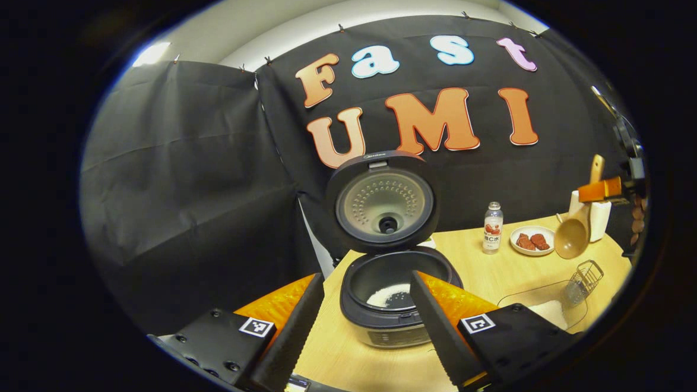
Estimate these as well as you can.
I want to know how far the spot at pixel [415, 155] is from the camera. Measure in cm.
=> approximately 32.0 cm
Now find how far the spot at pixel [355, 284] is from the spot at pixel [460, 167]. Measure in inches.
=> approximately 25.8 in
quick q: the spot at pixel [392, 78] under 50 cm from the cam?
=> nope
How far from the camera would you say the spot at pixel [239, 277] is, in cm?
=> approximately 68.6 cm
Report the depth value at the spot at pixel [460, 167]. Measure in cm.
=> approximately 68.5 cm
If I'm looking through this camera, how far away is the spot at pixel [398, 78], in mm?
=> approximately 682 mm
